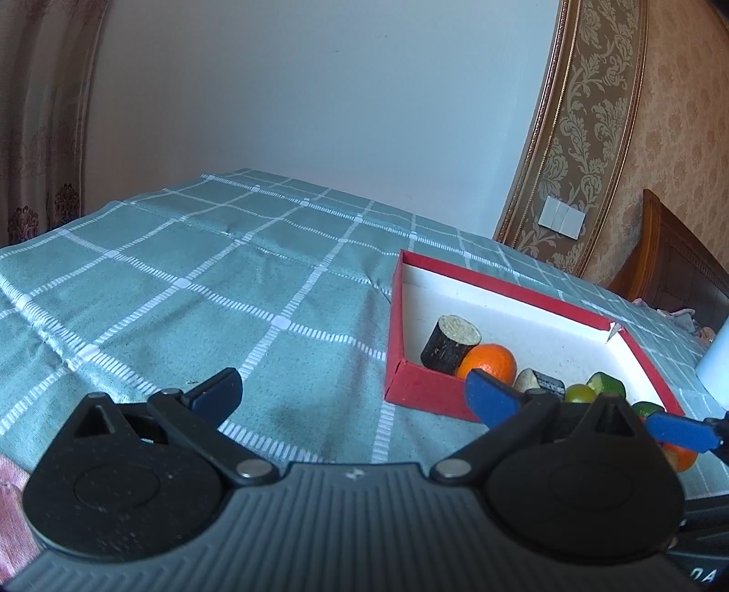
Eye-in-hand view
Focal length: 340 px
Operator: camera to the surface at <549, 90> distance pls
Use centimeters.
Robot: Close to 65.7 cm.
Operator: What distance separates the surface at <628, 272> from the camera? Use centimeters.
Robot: Approximately 92.8 cm.
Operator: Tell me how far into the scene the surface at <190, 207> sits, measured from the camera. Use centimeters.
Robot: Close to 39.0 cm.
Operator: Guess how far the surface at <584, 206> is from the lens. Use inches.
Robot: It's 32.5 in away.
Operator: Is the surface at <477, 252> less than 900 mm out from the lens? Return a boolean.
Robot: true
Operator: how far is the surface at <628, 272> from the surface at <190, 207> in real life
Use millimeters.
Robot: Just about 1319 mm.
